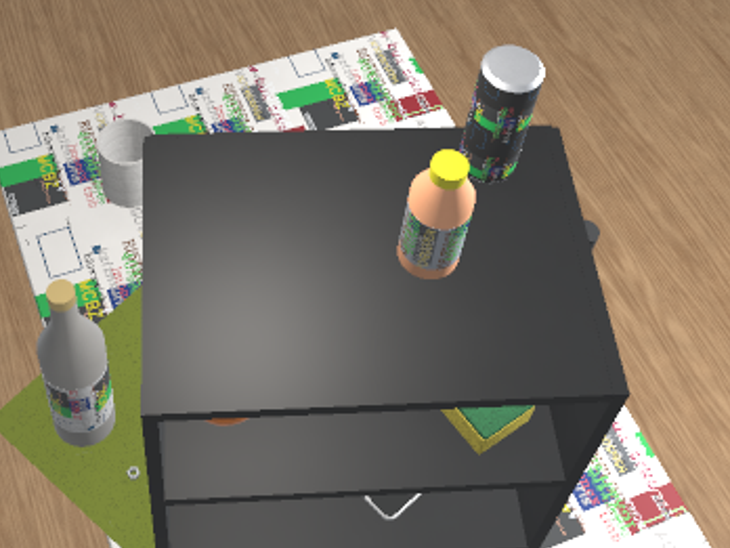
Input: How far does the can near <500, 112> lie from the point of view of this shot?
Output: Roughly 1014 mm.
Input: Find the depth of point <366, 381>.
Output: Depth: 982 mm.
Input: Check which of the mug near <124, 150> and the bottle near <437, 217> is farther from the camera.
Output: The mug is further.
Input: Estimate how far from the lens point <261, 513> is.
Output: Maybe 1277 mm.
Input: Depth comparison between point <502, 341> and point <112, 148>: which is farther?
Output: point <112, 148>
